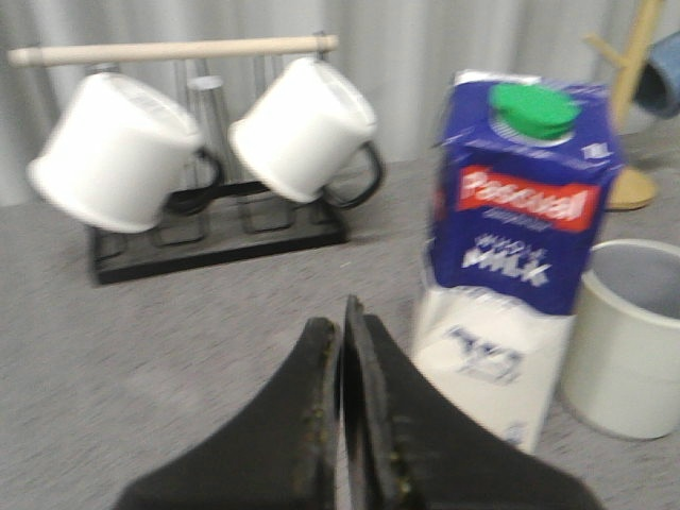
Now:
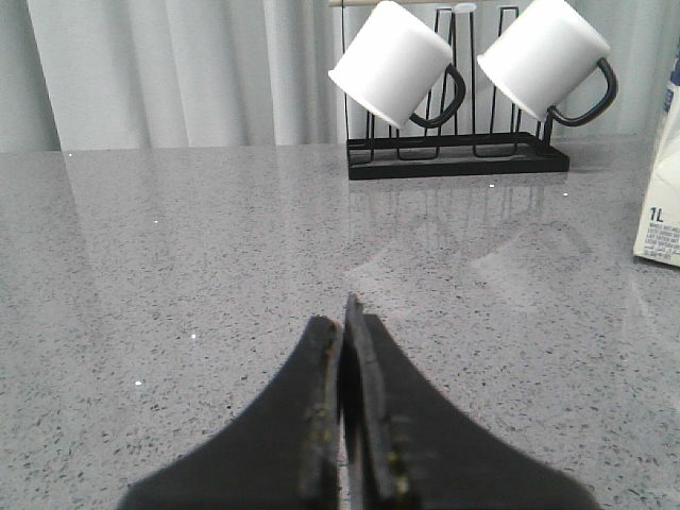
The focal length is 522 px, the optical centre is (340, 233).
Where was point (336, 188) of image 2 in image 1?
[69, 310]
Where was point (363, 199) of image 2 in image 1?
[104, 333]
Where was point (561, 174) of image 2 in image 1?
[339, 250]
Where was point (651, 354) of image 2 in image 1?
out of view
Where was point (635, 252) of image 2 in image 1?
hidden
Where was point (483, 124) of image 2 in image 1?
hidden
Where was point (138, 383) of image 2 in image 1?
out of view
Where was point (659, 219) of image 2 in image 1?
hidden
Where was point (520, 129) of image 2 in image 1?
hidden
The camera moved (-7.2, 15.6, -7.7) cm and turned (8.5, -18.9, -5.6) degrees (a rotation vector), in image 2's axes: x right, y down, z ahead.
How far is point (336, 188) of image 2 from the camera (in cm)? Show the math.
Same point in image 1: (69, 310)
Lens distortion: small
With the camera's turn undone = (69, 310) rotated by (-8.5, 18.9, 5.6) degrees = (248, 362)
Disparity in y = 362 - 188 = 174 px
Pixels from centre = 362 - 233 = 129 px
Depth = (focal length · move down - pixels from centre · move ahead) / disparity = (522 · 15.6 - 129 · (-7.7)) / 174 = (8143.2 - (-993.3)) / 174 = 9136.5 / 174 = 52.5 cm
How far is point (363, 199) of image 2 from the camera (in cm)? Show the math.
Same point in image 1: (104, 333)
Lens distortion: small
With the camera's turn undone = (104, 333) rotated by (-8.5, 18.9, 5.6) degrees = (274, 389)
Disparity in y = 389 - 199 = 190 px
Pixels from centre = 389 - 233 = 156 px
Depth = (focal length · move down - pixels from centre · move ahead) / disparity = (522 · 15.6 - 156 · (-7.7)) / 190 = (8143.2 - (-1201.2)) / 190 = 9344.4 / 190 = 49.2 cm
